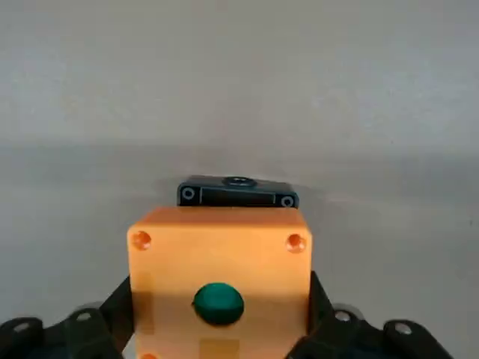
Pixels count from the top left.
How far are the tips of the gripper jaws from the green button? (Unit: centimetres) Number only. 3.0
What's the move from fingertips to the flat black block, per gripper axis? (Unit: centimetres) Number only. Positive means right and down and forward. (0.7, -4.4, 1.5)
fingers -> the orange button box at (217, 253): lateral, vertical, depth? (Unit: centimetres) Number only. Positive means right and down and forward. (-0.1, -2.5, -3.1)
